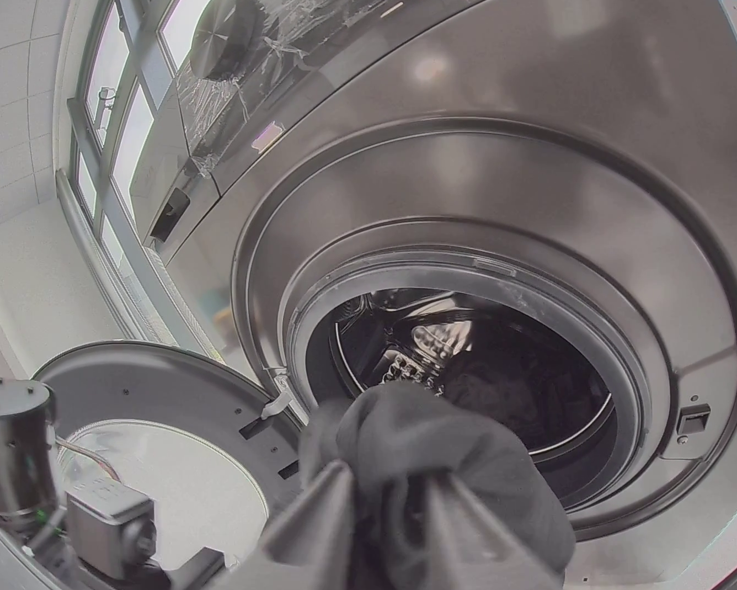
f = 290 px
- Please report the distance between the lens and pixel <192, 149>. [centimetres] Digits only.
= 18.6
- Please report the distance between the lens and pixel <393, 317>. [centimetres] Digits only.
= 58.6
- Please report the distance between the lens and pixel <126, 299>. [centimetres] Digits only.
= 265.2
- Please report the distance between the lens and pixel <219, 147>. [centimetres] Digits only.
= 17.5
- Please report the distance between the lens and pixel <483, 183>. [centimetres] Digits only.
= 12.3
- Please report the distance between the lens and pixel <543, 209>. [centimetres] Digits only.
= 11.6
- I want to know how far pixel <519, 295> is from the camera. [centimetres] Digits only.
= 14.0
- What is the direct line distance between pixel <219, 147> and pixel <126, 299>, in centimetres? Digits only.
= 360.5
